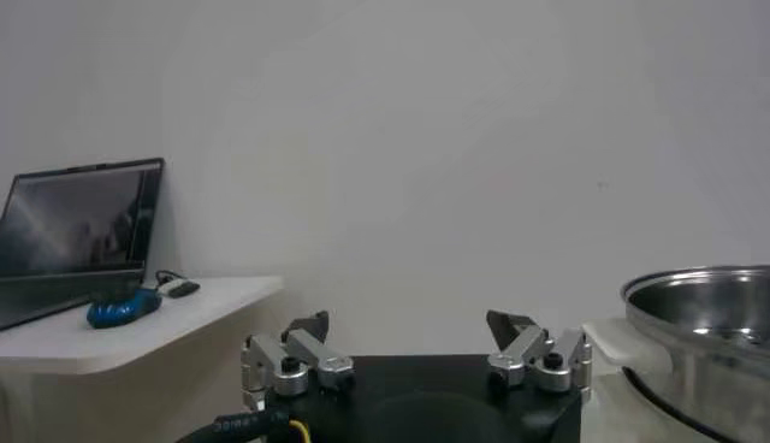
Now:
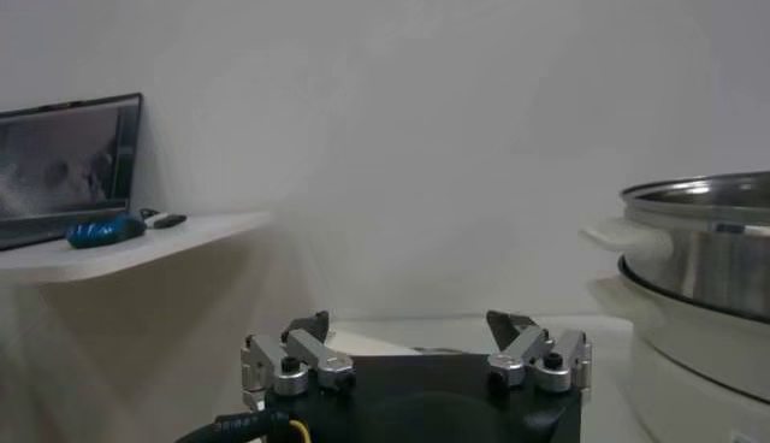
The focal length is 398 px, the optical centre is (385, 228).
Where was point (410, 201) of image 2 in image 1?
[418, 268]
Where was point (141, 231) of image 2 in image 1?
[157, 306]
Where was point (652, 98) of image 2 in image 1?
[655, 174]
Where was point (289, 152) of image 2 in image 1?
[300, 217]
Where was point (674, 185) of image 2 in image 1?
[675, 276]
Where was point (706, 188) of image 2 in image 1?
[707, 279]
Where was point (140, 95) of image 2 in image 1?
[161, 160]
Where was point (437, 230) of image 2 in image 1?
[444, 297]
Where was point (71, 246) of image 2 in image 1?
[89, 324]
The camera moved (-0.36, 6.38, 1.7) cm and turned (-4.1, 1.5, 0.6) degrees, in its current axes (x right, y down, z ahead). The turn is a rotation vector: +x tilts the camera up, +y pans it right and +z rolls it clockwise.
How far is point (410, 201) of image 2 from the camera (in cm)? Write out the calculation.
Match in image 1: (418, 268)
Lens distortion: small
Corrected for the turn = (418, 268) rotated by (4.1, -1.5, -0.6) degrees = (408, 239)
Disparity in y = 239 − 201 = 38 px
Pixels from centre = 239 − 228 = 11 px
Depth = (focal length × move down − pixels from centre × move ahead) ÷ disparity = (398 × 6.38 − 11 × 1.7) ÷ 38 = (2539.24 − 18.7) ÷ 38 = 2520.54 ÷ 38 = 66.3 cm
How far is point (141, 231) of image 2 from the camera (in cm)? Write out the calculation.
Match in image 1: (157, 306)
Lens distortion: small
Corrected for the turn = (157, 306) rotated by (4.1, -1.5, -0.6) degrees = (146, 280)
Disparity in y = 280 − 231 = 49 px
Pixels from centre = 280 − 228 = 52 px
Depth = (focal length × move down − pixels from centre × move ahead) ÷ disparity = (398 × 6.38 − 52 × 1.7) ÷ 49 = (2539.24 − 88.4) ÷ 49 = 2450.84 ÷ 49 = 50.0 cm
